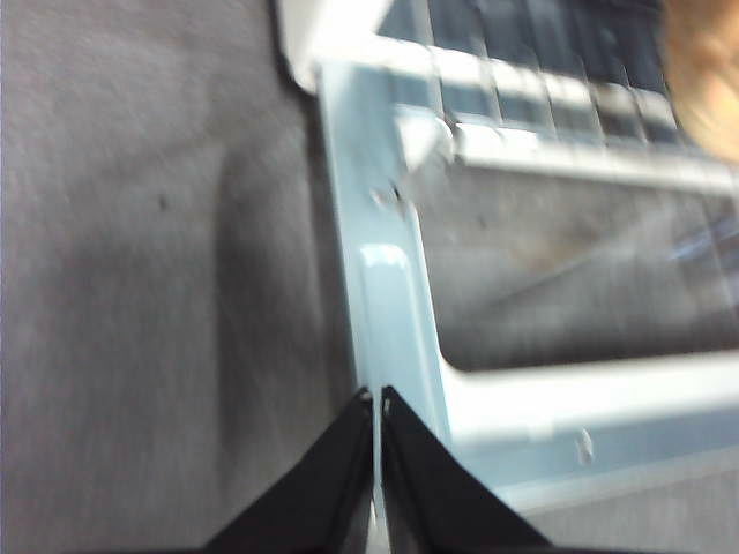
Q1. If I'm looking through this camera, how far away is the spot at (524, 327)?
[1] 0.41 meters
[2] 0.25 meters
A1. [2]

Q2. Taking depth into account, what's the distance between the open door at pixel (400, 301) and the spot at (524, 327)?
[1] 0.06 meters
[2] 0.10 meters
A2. [2]

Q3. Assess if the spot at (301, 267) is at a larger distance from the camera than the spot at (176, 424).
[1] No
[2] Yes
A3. [2]

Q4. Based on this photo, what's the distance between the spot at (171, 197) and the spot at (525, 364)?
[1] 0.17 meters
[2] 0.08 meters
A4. [1]

